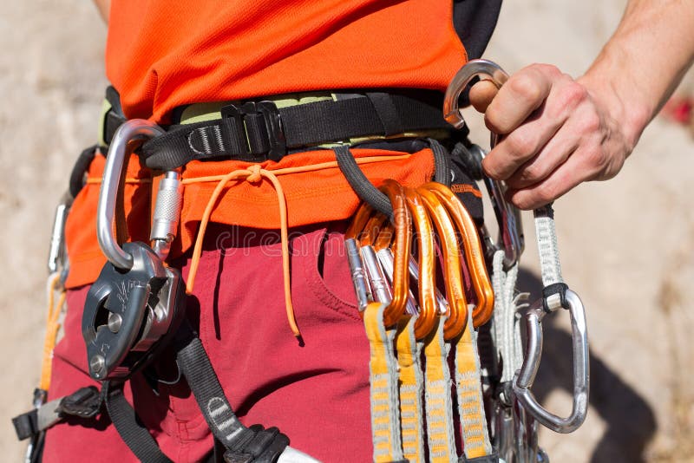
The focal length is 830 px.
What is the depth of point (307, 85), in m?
0.574
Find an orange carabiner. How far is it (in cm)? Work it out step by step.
Pixel: (448, 265)
Endpoints: (435, 194), (459, 333)
Span in the image = sqrt((459 - 435)^2 + (333 - 194)^2) = 141 px
True span ≈ 9.5 cm
Depth = focal length * true span / span in the image = 830 * 9.5 / 141 = 55.9 cm
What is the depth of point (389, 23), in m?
0.607
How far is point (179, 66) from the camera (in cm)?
57.1
